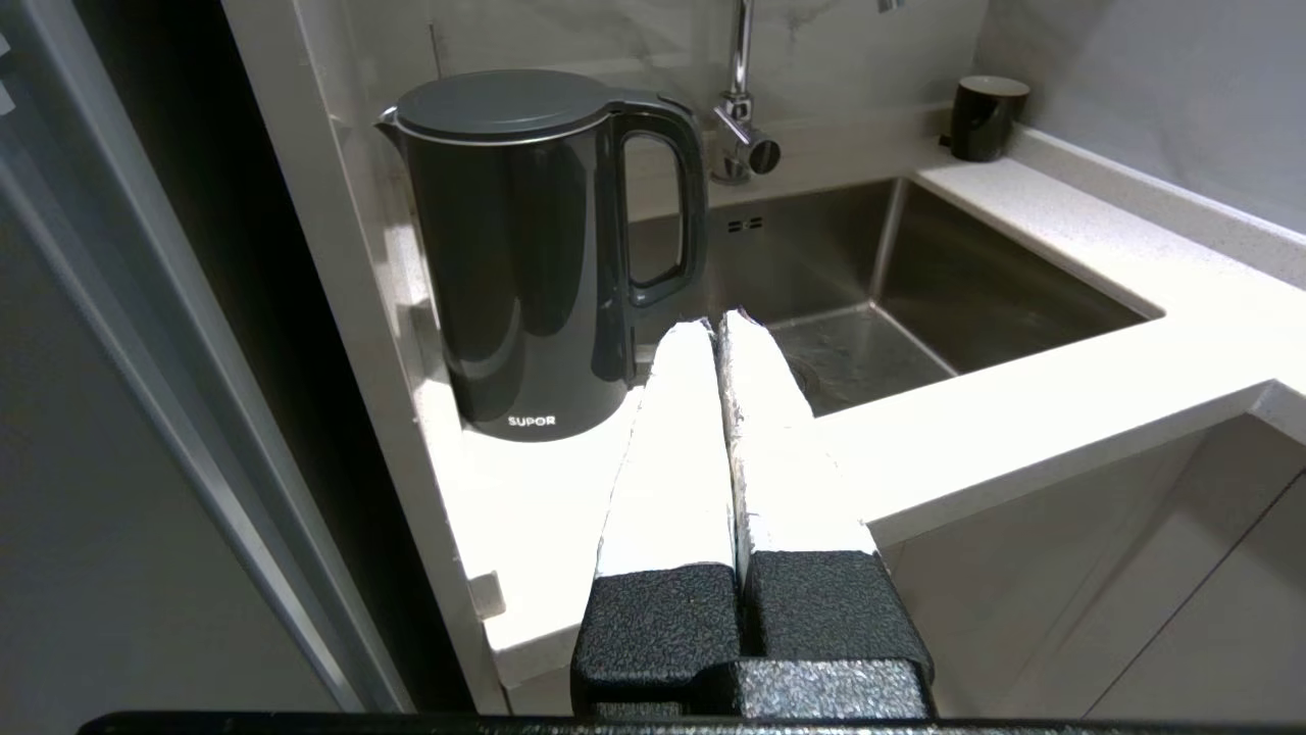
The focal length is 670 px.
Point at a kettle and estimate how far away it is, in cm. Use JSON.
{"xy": [520, 256], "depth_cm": 36.8}
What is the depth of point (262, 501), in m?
0.199
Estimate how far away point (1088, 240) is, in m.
0.714
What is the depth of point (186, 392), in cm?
16.7
